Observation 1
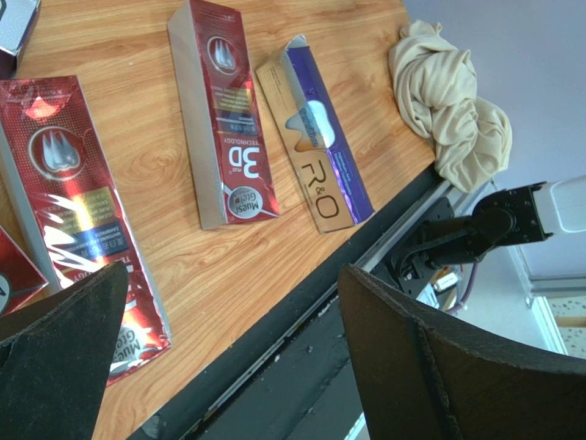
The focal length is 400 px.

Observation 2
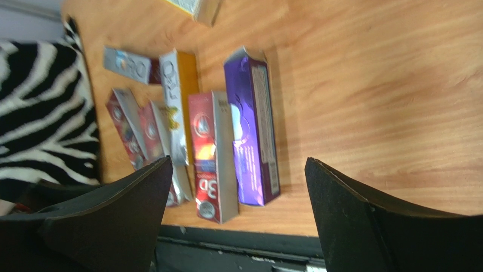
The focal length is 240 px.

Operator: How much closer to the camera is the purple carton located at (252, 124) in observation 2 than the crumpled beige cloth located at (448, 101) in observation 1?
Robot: 24.9 cm.
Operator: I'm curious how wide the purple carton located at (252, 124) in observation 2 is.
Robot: Around 5.2 cm.
